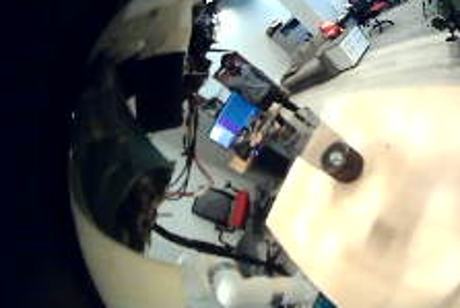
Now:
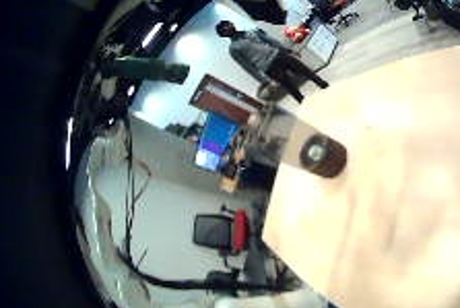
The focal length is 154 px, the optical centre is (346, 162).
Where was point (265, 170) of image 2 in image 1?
[276, 158]
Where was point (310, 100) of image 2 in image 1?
[336, 103]
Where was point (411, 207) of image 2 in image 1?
[412, 225]
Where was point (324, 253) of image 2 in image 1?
[325, 249]
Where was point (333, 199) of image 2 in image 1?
[343, 202]
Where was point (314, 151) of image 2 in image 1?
[335, 157]
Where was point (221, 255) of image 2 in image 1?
[217, 229]
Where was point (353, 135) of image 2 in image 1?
[372, 148]
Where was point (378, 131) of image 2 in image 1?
[396, 149]
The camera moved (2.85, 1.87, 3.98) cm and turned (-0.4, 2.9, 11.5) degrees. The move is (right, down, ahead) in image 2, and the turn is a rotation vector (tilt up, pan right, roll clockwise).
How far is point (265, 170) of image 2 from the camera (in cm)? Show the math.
Match in image 1: (276, 158)
Lens distortion: too large to triangulate
Estimated depth ≈ 218.4 cm
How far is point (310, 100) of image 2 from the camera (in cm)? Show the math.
Match in image 1: (336, 103)
Lens distortion: small
With the camera's turn undone = (336, 103) rotated by (0.4, -2.9, -11.5) degrees = (316, 105)
Parallax in x = 316 - 310 = 6 px, too small to triangulate
Estimated depth ≈ 75.0 cm
